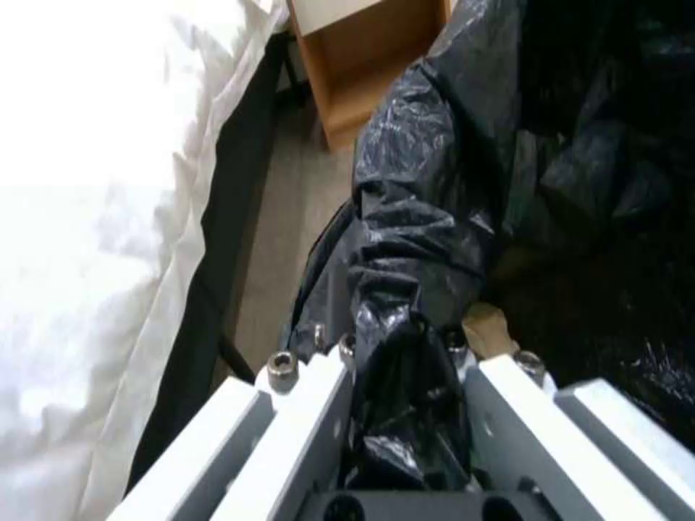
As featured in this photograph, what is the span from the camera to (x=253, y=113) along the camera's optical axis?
84.2 centimetres

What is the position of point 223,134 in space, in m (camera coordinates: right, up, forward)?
(-0.234, 0.176, 0.670)

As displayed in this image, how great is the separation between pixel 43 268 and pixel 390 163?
0.847 ft

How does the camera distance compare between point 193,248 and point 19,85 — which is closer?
point 19,85

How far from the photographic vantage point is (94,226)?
285mm

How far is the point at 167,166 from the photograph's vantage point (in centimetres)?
37.9

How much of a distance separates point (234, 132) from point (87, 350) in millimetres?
516

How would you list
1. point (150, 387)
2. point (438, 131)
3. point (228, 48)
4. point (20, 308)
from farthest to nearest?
point (228, 48), point (150, 387), point (20, 308), point (438, 131)

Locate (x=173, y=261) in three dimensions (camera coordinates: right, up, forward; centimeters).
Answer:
(-18.4, -0.2, 37.5)

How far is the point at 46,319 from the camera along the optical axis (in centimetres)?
24.4

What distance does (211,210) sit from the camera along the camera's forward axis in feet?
1.91

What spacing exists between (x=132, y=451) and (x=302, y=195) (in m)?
0.79

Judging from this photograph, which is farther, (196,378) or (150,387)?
(196,378)

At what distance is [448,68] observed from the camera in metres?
0.14

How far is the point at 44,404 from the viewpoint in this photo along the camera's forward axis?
23.4 centimetres

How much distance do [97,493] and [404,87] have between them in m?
0.30

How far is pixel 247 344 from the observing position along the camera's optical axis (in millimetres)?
786

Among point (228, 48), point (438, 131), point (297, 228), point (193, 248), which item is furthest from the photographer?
point (297, 228)

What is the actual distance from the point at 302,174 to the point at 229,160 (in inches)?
17.05

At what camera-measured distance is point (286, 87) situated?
1.37m

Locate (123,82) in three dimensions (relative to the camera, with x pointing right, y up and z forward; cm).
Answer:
(-22.1, 13.0, 34.8)

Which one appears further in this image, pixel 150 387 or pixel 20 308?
pixel 150 387
